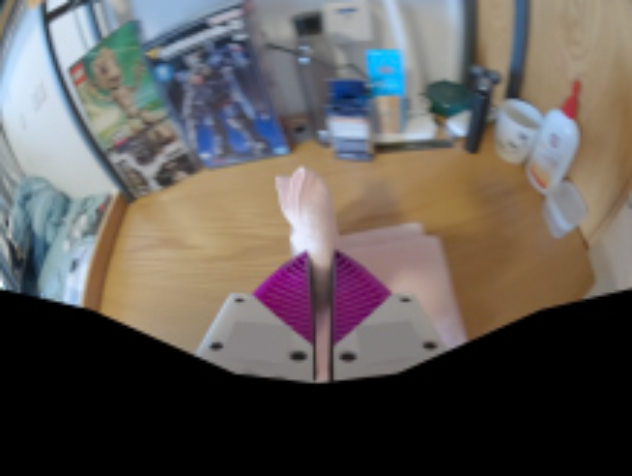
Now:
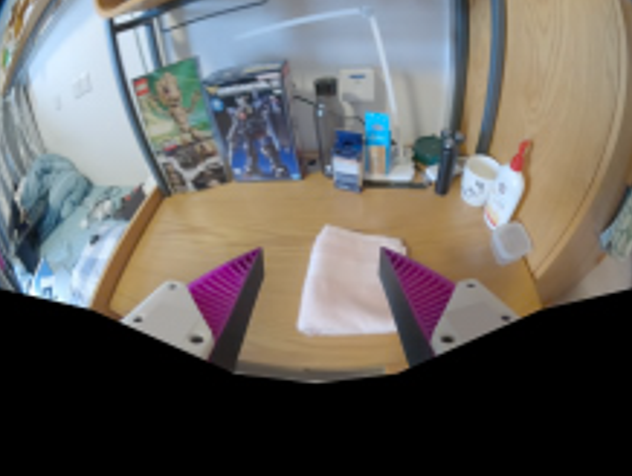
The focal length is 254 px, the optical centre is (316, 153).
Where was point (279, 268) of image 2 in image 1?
hidden
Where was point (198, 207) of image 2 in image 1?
[169, 210]
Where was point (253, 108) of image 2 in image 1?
[211, 67]
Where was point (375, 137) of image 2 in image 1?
[383, 84]
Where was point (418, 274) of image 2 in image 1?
on the gripper
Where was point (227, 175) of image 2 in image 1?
[195, 163]
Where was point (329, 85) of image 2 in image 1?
[311, 20]
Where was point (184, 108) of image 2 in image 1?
[127, 88]
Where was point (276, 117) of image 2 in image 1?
[243, 73]
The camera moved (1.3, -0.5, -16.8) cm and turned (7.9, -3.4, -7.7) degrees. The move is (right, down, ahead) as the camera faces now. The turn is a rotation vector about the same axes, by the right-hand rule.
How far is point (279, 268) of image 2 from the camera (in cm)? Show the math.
Same point in image 1: hidden, so can't triangulate
Depth by eye ≈ 45.6 cm
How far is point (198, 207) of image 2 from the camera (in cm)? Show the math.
Same point in image 1: (169, 210)
Lens distortion: too large to triangulate
Depth by eye ≈ 62.8 cm
